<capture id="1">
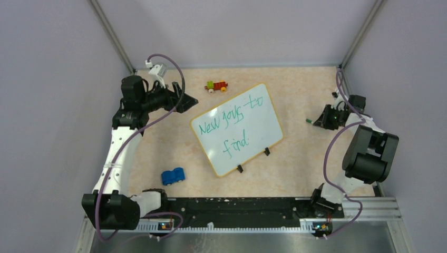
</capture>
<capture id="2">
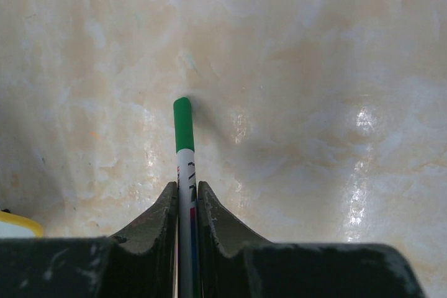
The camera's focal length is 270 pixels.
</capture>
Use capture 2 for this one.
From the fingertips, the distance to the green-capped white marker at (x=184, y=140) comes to 0.029 metres.
